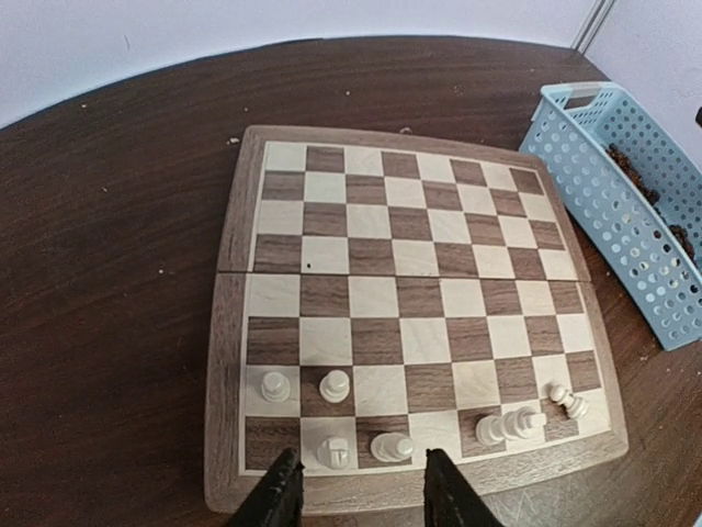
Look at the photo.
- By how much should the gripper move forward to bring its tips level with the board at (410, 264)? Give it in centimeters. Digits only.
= 16.6
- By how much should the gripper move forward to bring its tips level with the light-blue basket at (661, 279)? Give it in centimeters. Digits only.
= 17.3
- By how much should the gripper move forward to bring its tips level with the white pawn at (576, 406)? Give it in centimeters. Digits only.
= 8.9
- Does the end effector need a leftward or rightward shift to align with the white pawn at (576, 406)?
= right
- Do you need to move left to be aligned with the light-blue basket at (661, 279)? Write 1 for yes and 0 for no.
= 0
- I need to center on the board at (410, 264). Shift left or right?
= right
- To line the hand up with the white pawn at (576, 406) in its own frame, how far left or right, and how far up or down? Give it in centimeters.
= right: 14.0 and down: 7.7
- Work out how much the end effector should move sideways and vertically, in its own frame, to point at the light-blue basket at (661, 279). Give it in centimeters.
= right: 26.8 and down: 2.4
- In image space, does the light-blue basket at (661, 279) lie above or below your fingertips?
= above
